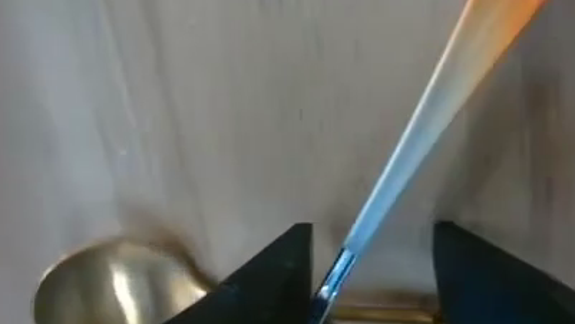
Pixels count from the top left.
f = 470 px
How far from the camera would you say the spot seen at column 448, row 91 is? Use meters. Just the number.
0.090

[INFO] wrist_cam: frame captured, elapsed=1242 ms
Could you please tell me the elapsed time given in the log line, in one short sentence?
The elapsed time in the log line is 1242 ms.

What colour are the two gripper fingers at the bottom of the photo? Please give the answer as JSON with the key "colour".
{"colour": "black"}

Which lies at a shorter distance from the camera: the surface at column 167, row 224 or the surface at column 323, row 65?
surface at column 323, row 65

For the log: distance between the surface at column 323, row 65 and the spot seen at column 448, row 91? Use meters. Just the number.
0.026

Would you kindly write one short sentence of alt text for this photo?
A gripper reaches around a slender, tapering handle, with a shiny rounded object lying nearby.

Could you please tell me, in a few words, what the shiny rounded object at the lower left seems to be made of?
Shiny metal

